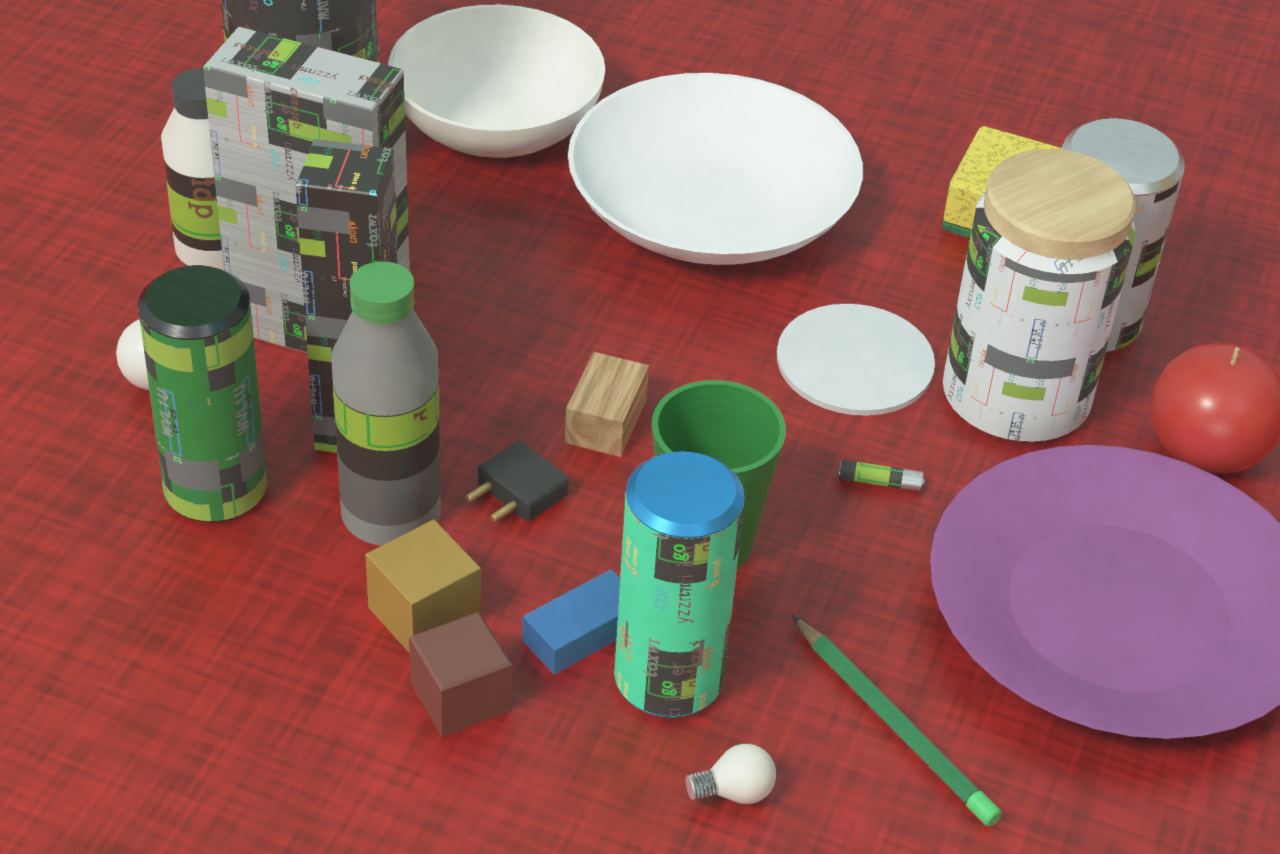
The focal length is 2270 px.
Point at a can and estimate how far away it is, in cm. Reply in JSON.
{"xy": [204, 392], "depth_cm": 109.4}
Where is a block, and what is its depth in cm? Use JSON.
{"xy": [606, 404], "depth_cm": 120.2}
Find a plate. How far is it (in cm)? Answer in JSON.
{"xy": [1116, 590], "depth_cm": 115.3}
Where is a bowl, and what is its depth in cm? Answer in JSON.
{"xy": [498, 78], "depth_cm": 144.1}
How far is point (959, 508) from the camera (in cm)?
116.7
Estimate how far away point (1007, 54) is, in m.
1.50
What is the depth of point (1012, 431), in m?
1.22
